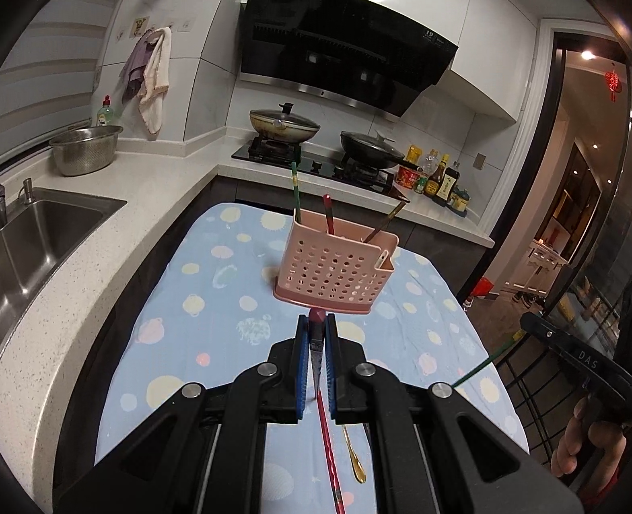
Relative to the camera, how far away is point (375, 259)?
37.6cm

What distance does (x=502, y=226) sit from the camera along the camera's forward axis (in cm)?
103.2

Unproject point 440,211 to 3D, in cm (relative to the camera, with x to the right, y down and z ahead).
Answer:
(63.0, -23.2, 112.6)

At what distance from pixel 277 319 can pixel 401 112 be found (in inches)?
49.39

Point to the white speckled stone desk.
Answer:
(46, 302)

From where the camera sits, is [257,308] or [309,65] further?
[309,65]

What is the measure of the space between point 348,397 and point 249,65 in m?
1.334

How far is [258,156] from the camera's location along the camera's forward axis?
0.898m

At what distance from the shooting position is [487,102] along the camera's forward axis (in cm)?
86.5

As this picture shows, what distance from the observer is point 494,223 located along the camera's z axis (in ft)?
3.452

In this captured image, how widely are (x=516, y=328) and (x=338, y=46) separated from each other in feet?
9.650

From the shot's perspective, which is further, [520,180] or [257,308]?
[520,180]

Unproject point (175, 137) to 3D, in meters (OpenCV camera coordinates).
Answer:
(-0.477, -0.403, 0.669)

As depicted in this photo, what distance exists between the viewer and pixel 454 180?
1133 millimetres

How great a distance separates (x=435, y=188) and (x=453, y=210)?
0.164m

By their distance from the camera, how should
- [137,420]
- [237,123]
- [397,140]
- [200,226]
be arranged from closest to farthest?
[137,420], [200,226], [237,123], [397,140]

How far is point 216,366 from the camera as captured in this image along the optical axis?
0.900ft

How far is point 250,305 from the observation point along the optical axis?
0.380m
